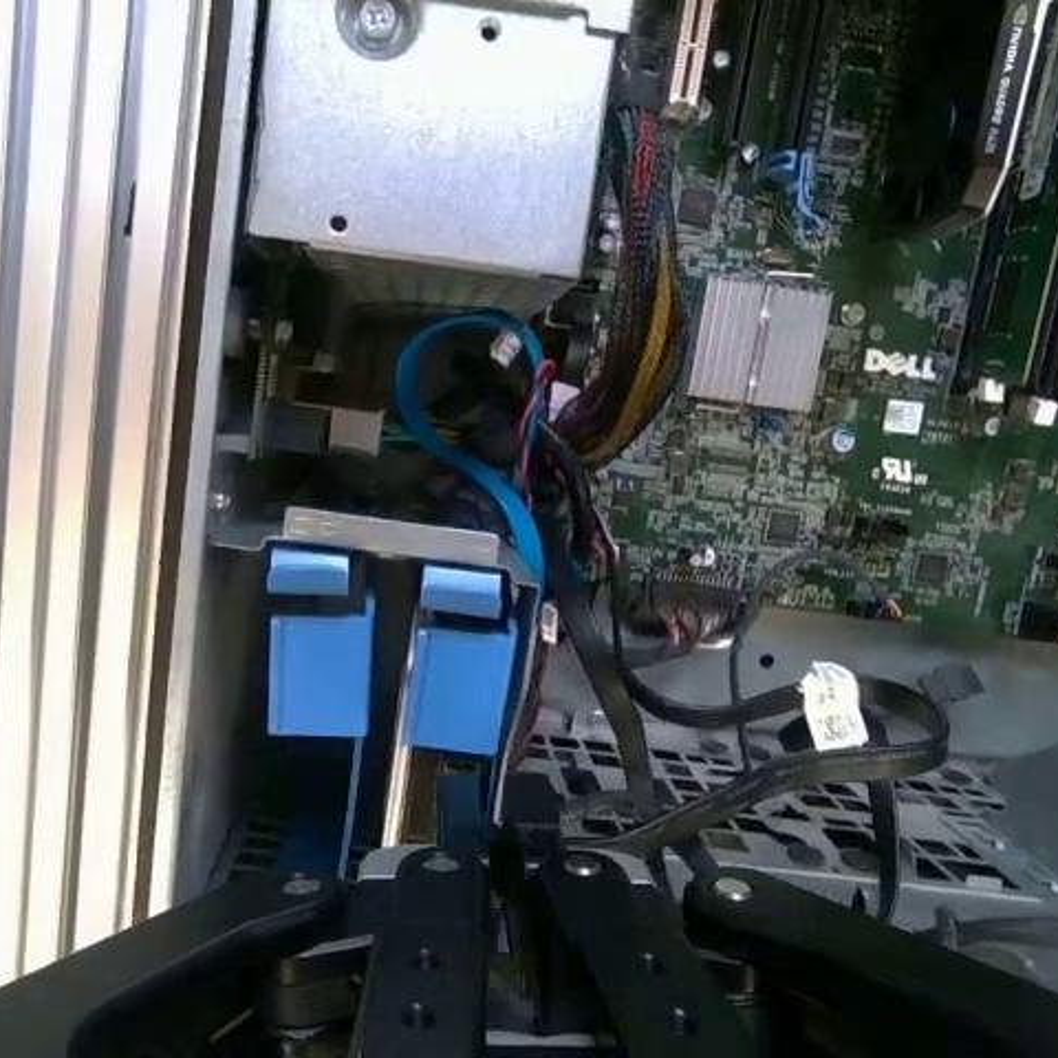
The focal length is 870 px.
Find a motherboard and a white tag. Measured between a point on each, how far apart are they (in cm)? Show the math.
Motherboard: at (944, 450), depth ~ 31.2 cm
White tag: at (827, 688), depth ~ 21.2 cm
Gap in the image plane ~ 11.3 cm
Depth gap = 31.2 - 21.2 = 10.0 cm
Total distance = sqrt(gap in the image plane**2 + depth gap**2) = sqrt(11.3**2 + 10.0**2) = 15.1 cm
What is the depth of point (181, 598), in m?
0.169
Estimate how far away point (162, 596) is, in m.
0.170
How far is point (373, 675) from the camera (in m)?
0.189
